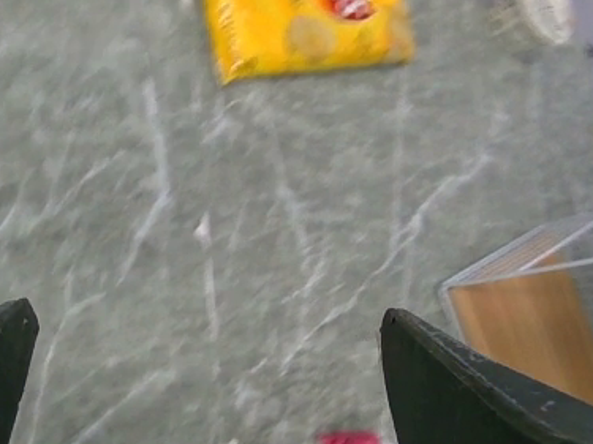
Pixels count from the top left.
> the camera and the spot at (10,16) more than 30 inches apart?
no
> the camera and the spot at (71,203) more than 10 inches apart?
yes
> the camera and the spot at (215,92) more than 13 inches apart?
yes
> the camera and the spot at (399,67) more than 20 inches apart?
yes
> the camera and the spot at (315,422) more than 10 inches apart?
yes
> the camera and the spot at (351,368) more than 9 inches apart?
yes
